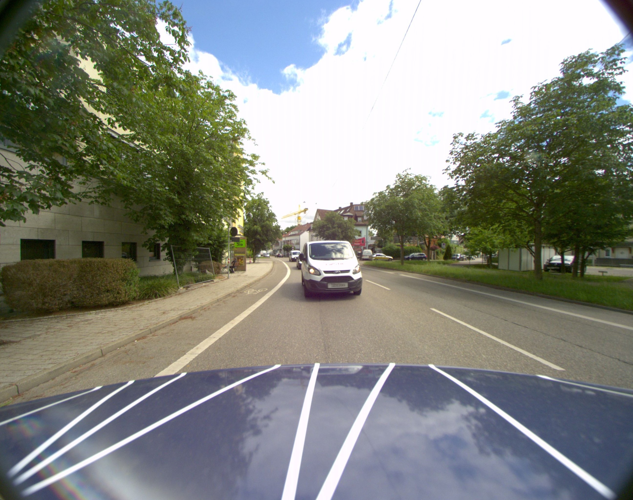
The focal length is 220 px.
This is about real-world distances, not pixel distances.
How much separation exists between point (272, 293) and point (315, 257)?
243cm

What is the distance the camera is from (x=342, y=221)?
131ft

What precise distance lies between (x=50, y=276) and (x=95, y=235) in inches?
129

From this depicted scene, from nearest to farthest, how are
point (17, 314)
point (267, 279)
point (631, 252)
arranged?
point (17, 314), point (267, 279), point (631, 252)

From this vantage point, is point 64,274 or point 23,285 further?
point 64,274

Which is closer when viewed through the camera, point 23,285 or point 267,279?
point 23,285

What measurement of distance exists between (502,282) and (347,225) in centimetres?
3142

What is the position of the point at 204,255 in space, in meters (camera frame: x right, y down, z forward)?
(-7.48, 0.19, 14.71)

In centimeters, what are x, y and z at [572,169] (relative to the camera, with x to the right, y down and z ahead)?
(934, -304, 817)

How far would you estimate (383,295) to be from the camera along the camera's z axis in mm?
8184

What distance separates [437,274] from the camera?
14348mm

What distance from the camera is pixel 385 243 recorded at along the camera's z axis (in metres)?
43.7

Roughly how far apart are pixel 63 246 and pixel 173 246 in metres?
3.17

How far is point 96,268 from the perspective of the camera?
20.3 ft

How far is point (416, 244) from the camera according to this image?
43491 mm

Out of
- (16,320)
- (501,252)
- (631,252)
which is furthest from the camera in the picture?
(631,252)

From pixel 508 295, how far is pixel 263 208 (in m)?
29.1

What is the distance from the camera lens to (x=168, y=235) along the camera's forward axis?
9356 millimetres

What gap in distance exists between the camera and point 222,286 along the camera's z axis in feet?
38.2

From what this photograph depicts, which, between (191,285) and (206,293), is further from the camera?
(191,285)

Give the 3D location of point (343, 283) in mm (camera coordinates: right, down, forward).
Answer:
(867, 1019, 7325)

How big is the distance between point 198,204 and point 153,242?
2859 millimetres

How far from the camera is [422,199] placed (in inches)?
796
